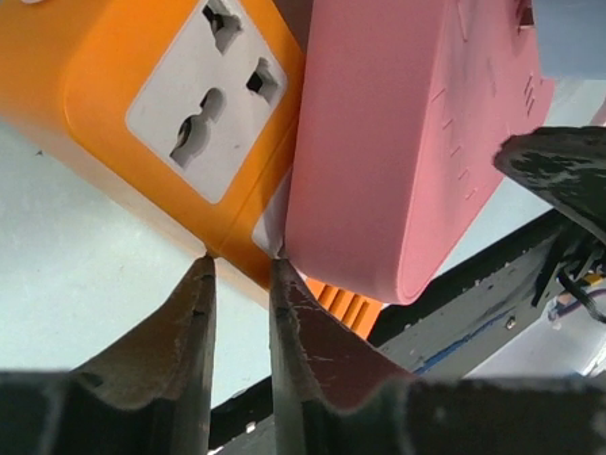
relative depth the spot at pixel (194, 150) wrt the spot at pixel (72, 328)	-6.0 centimeters.
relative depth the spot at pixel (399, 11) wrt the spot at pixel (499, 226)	-24.6 centimeters.
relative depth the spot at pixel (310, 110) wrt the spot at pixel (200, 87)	2.1 centimeters.
